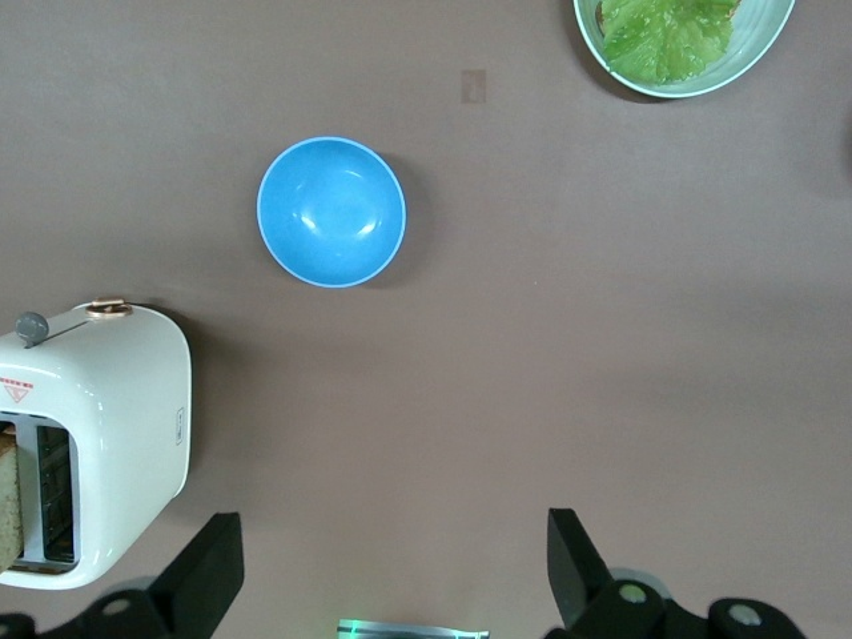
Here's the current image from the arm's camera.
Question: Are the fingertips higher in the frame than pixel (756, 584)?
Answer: Yes.

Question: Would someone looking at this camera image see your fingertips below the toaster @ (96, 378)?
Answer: Yes.

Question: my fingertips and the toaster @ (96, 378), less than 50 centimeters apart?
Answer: Yes.

